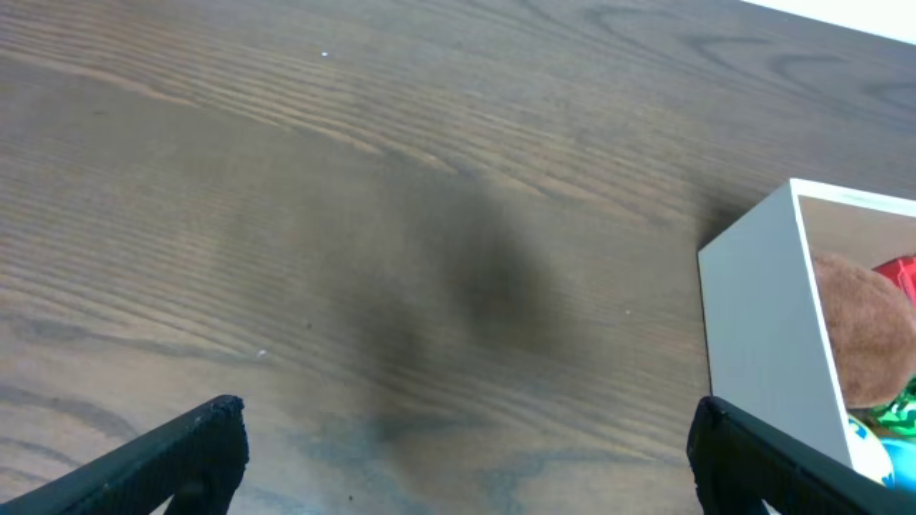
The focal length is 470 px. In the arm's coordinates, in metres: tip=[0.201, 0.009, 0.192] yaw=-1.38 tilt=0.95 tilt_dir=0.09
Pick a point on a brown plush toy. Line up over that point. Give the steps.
Brown plush toy: pixel (869, 314)
Spot straight below the gripper: (413, 473)
Offset right in the image ≈ 0.256 m
Offset up in the image ≈ 0.082 m
Image right, in the arm's axes = (cos(yaw), sin(yaw)) = (cos(-1.38), sin(-1.38)) = (0.190, -0.982)
Image up, in the arm's axes = (-sin(yaw), cos(yaw)) = (0.982, 0.190)
Move = offset right · image right + offset up · image up = 0.256 · (0.190, -0.982) + 0.082 · (0.982, 0.190) = (0.129, -0.236) m
New position = tip + move = (0.201, 0.009) + (0.129, -0.236) = (0.330, -0.227) m
Length of the move = √(0.129² + (-0.236)²) = 0.269 m
Lined up before the move (within 0.02 m)? 0.269 ≥ 0.02, so no
